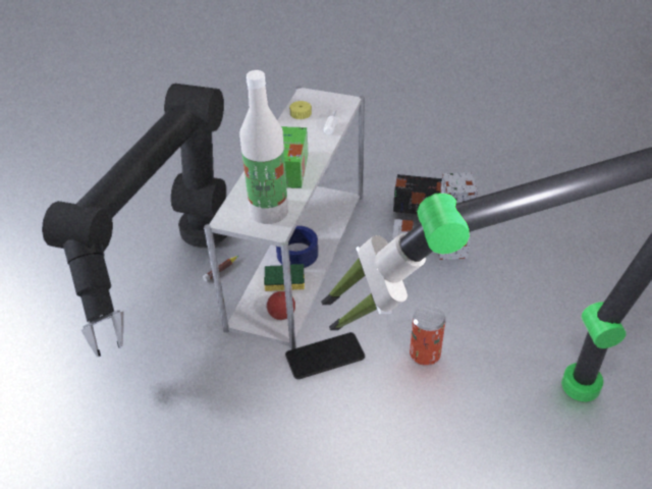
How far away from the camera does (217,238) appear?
71.05 inches

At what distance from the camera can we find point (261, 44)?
253.9cm

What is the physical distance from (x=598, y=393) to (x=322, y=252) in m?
0.691

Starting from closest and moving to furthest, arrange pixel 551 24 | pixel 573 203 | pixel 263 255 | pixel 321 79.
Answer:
1. pixel 263 255
2. pixel 573 203
3. pixel 321 79
4. pixel 551 24

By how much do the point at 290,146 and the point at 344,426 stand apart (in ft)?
1.848

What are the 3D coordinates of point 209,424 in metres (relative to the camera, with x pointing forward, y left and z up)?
(1.447, 0.229, -0.354)

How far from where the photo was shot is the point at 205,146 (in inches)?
66.21

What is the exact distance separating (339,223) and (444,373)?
0.501m

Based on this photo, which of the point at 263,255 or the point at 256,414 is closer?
the point at 256,414

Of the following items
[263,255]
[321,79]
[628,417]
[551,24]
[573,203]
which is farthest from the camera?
[551,24]

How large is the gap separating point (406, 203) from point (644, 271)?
2.365ft

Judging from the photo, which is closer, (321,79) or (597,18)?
(321,79)

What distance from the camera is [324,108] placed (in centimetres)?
169.1

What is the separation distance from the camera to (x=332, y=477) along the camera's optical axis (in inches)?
53.51

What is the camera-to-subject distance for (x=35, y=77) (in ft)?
7.905

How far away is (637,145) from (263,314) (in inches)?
46.89

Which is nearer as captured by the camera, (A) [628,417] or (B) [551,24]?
(A) [628,417]

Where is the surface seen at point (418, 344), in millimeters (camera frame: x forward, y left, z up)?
(1497, -188, -204)

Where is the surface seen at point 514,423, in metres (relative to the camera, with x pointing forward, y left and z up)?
(1.434, -0.368, -0.348)

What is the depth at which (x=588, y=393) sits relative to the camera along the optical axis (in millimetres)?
1443

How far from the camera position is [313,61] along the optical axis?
8.028 feet

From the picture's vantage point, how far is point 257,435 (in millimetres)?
1426

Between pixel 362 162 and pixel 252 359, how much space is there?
0.586 metres
